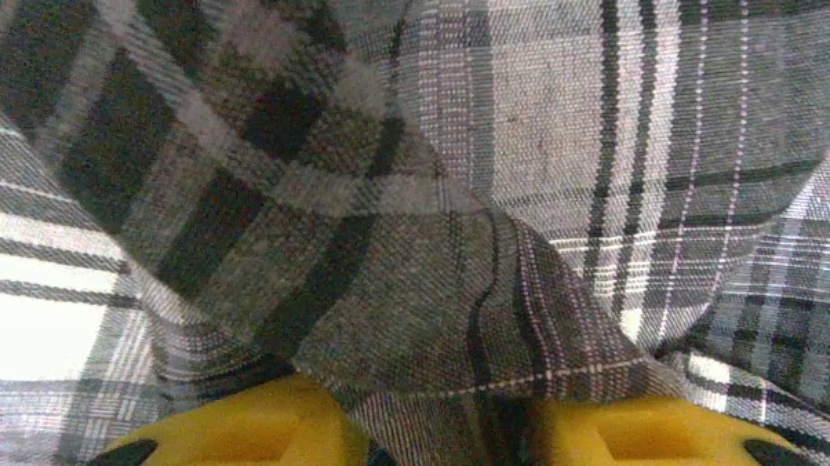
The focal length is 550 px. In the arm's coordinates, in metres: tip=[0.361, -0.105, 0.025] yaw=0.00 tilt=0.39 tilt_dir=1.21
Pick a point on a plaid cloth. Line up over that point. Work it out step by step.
Plaid cloth: pixel (371, 210)
Going straight down, the gripper lands at: (445, 383)
Offset right in the picture ≈ -0.013 m
Offset up in the picture ≈ 0.034 m
Picture right, in the arm's axes = (cos(yaw), sin(yaw)) = (cos(0.00), sin(0.00)) = (1.000, 0.000)
Picture up, in the arm's axes = (-sin(yaw), cos(yaw)) = (0.000, 1.000)
Move = offset right · picture right + offset up · picture up = -0.013 · (1.000, 0.000) + 0.034 · (0.000, 1.000) = (-0.013, 0.034) m
Target = tip + move = (0.361, -0.105) + (-0.013, 0.034) = (0.348, -0.071) m
Length of the move = √((-0.013)² + 0.034²) = 0.036 m
Lined up before moving (within 0.02 m)? 0.036 ≥ 0.02, so no
